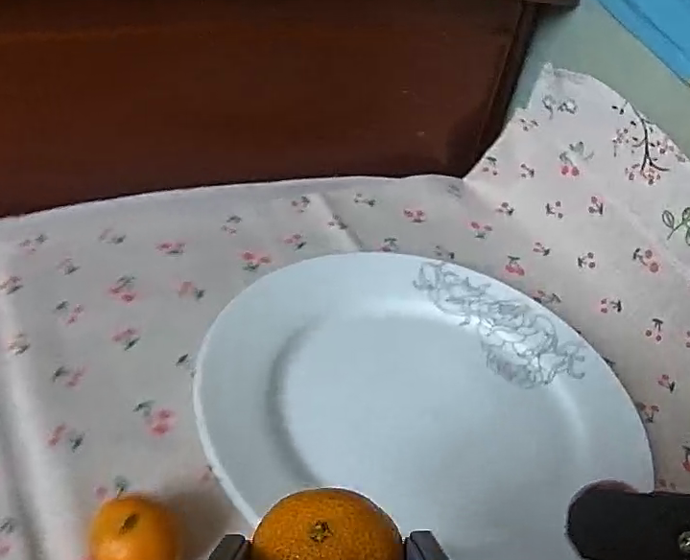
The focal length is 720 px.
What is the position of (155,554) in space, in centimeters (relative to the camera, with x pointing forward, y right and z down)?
(21.3, -6.1, 8.8)

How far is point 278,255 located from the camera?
1.252ft

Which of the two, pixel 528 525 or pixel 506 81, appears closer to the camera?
pixel 528 525

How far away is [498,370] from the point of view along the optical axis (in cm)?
33.9

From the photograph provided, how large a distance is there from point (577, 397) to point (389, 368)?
93 mm

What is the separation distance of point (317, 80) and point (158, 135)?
0.094m

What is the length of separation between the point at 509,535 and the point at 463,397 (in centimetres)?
7.6

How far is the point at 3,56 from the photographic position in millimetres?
300

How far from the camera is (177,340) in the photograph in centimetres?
31.6

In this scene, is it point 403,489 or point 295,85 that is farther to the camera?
point 295,85

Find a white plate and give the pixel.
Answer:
(429, 407)

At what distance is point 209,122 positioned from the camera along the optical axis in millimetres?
384

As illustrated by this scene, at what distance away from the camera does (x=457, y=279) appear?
37.4cm

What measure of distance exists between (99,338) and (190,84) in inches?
5.66

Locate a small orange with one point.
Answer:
[133,536]

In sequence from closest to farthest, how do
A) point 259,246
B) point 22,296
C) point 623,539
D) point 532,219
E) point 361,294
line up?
point 623,539
point 22,296
point 361,294
point 259,246
point 532,219

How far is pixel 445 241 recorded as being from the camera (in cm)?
42.6

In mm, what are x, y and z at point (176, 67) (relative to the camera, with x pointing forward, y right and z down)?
(351, -85, -111)

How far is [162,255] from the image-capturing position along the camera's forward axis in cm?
36.0
